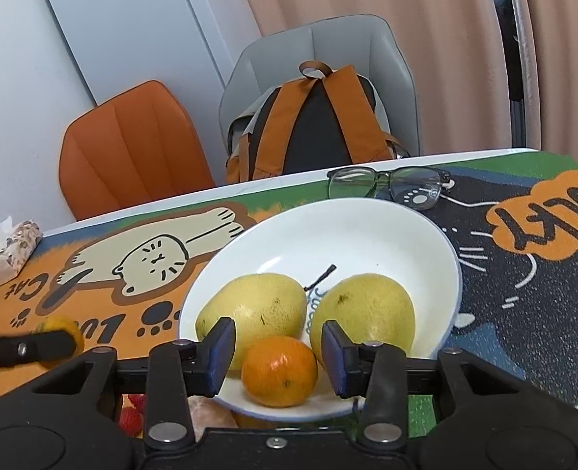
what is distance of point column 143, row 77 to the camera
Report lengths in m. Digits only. 1.04
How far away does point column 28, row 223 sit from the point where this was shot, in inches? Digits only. 24
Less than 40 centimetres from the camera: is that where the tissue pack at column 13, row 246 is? No
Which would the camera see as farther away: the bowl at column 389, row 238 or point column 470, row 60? point column 470, row 60
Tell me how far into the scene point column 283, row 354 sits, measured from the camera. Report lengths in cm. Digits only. 18
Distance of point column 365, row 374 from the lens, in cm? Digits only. 9
